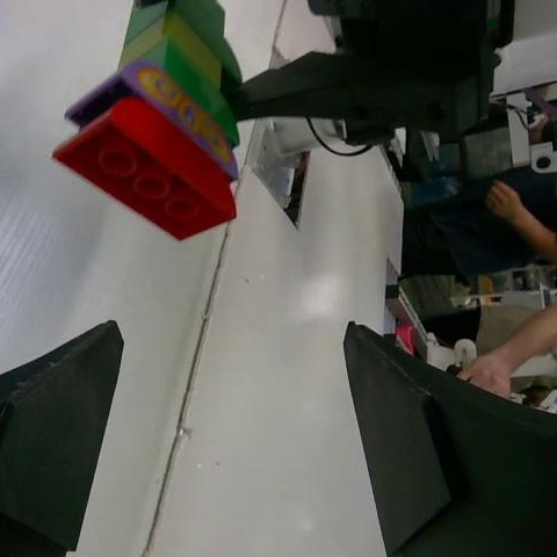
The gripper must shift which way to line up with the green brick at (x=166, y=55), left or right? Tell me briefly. Left for the green brick at (x=166, y=55).
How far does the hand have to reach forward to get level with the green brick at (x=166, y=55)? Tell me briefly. About 92mm along the axis.
